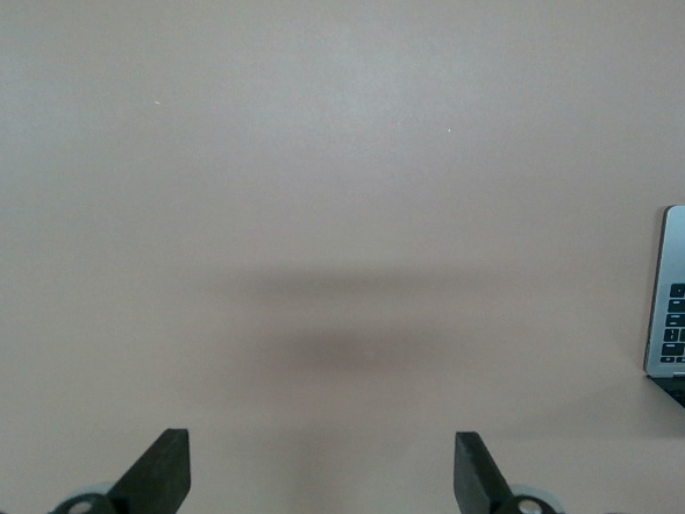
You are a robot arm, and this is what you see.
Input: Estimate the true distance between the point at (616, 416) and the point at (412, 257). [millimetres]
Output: 337 millimetres
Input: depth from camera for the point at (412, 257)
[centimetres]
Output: 53 centimetres
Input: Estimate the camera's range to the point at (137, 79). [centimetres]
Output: 51 centimetres
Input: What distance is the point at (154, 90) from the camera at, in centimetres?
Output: 51 centimetres
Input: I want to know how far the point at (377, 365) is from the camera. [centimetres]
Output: 56 centimetres
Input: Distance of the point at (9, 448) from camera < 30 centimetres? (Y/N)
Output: N
